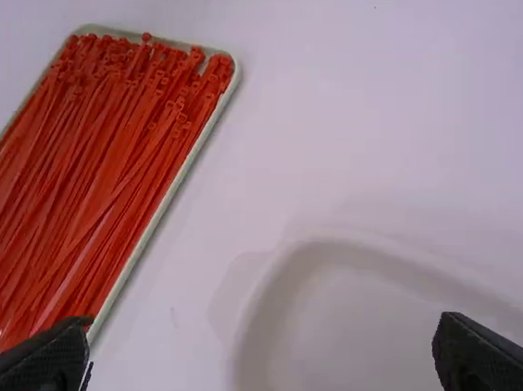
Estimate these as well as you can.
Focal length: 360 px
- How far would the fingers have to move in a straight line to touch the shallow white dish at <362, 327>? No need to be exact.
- ~17 cm
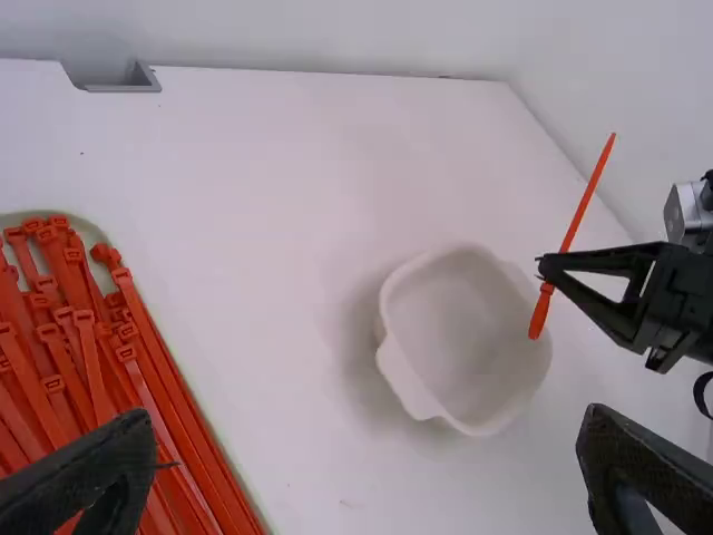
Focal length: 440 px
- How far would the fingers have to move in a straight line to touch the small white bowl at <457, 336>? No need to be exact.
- ~33 cm
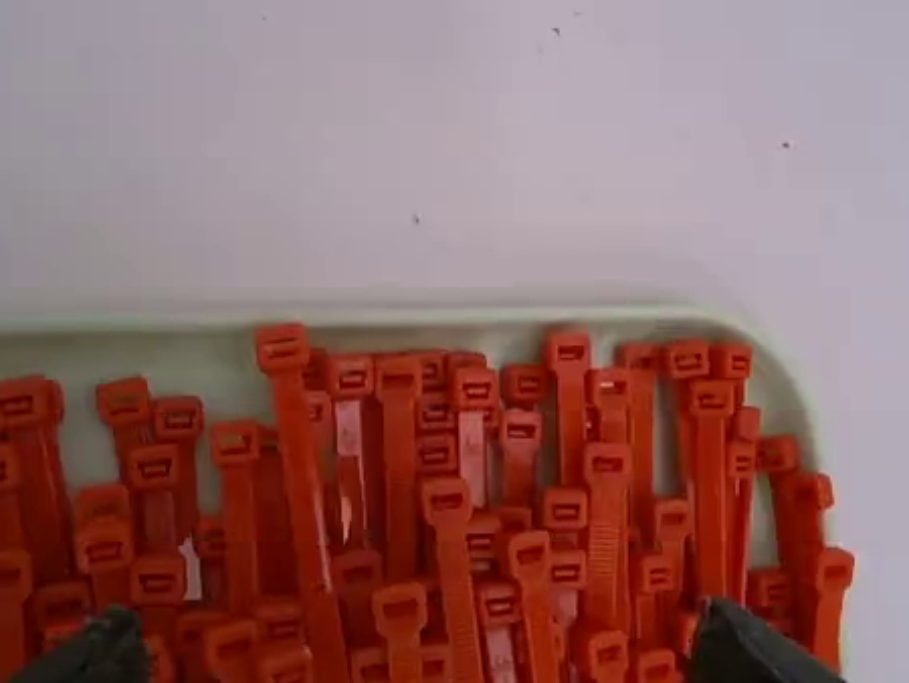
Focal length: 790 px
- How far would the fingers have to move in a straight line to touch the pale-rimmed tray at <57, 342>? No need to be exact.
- ~9 cm
